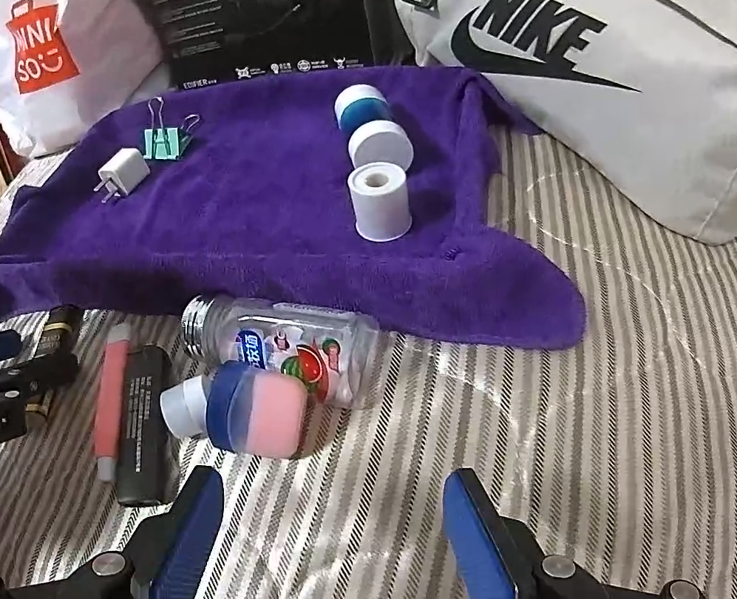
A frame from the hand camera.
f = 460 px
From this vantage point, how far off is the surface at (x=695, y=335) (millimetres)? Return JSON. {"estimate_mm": 182}
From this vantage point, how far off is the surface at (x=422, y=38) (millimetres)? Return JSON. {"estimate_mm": 324}
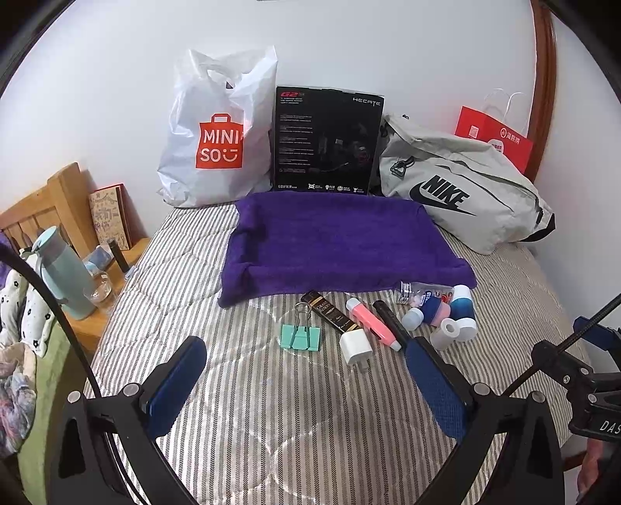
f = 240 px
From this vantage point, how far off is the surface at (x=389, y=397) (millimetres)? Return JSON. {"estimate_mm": 211}
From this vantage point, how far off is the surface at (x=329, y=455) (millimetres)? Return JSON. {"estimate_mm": 169}
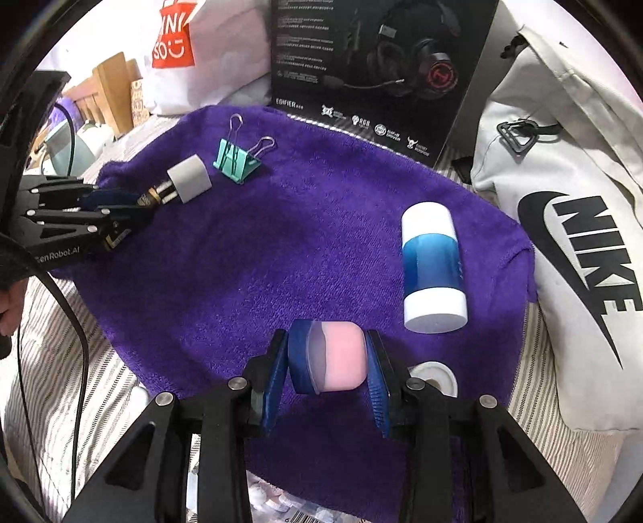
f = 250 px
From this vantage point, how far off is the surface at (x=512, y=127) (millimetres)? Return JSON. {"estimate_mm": 132}
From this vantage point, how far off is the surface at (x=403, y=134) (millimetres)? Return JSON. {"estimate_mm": 210}
